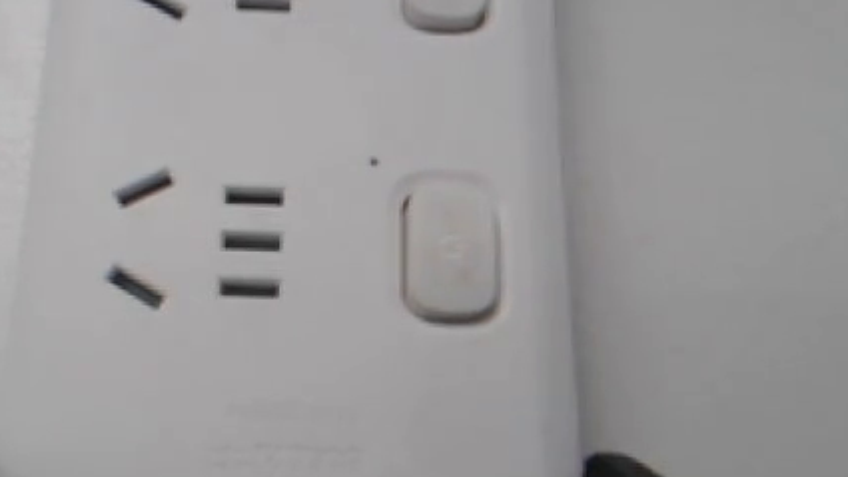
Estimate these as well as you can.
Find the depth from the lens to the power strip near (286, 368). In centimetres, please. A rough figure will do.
12 centimetres
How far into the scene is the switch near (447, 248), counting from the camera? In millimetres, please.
122 millimetres
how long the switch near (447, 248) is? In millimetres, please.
19 millimetres
